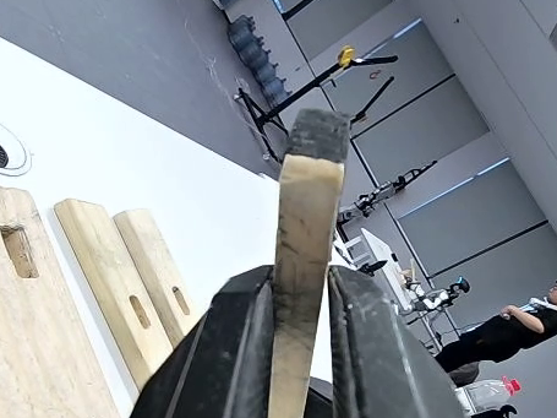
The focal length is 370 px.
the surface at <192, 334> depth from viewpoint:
6.9cm.
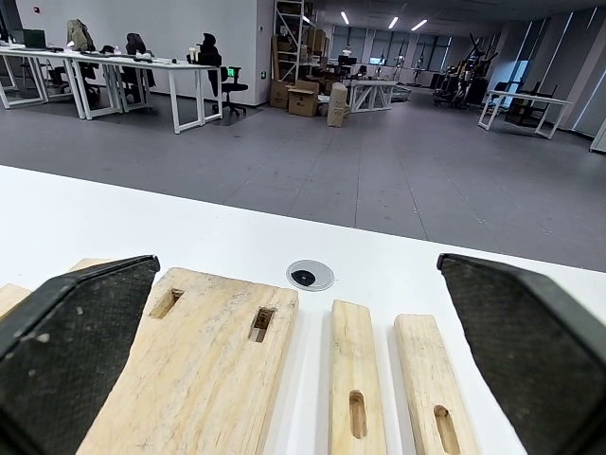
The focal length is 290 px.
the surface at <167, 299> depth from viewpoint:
26.8cm.
